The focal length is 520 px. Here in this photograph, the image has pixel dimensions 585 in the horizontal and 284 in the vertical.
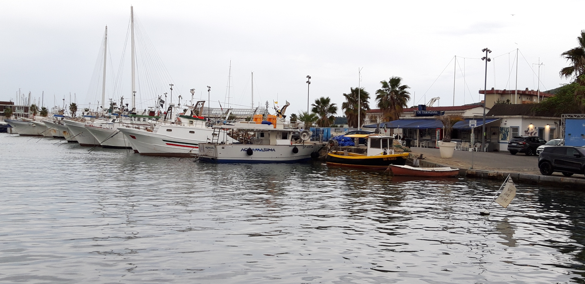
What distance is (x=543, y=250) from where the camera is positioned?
43.6 ft

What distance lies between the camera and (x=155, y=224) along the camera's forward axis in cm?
1559

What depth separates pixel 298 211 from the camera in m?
18.9

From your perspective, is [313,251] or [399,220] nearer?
[313,251]

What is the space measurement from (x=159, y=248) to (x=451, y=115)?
2133 inches

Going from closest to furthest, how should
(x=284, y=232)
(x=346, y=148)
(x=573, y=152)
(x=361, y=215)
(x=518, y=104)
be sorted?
1. (x=284, y=232)
2. (x=361, y=215)
3. (x=573, y=152)
4. (x=346, y=148)
5. (x=518, y=104)

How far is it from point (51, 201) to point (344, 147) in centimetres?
2722

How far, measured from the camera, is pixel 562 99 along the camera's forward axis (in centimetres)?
5179

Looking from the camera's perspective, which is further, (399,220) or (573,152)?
(573,152)

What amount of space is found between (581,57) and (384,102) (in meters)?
24.6

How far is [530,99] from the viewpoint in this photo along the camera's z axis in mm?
74176

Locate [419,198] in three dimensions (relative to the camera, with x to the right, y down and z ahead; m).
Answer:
(5.49, 2.46, 22.87)

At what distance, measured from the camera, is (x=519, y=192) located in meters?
24.8

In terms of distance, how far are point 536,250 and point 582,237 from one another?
2.70 meters

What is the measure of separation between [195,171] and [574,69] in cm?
3562

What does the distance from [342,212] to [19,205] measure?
38.0ft

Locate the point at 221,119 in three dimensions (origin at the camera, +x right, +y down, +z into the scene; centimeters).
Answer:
(-710, -228, 5179)

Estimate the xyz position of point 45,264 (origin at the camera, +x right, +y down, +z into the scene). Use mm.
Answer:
(-5140, 2545, 10803)

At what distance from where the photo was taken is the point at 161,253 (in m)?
12.0

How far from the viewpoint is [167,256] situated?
38.4ft

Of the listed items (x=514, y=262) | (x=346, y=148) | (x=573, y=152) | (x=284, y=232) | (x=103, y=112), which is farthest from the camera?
(x=103, y=112)

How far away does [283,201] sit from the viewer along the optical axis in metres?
21.5
